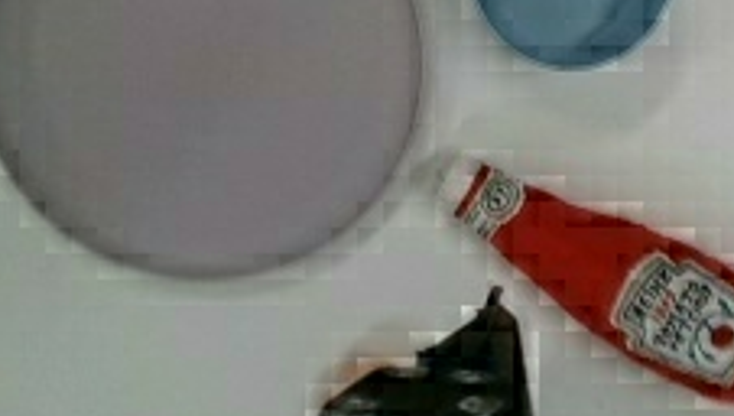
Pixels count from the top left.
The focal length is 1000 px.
depth of the point at (115, 60) - 55.7 cm
pixel of the ketchup - (621, 277)
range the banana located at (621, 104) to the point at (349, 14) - not visible
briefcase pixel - not in the image
depth of the point at (371, 258) - 57.0 cm
lilac plate in frame - 1
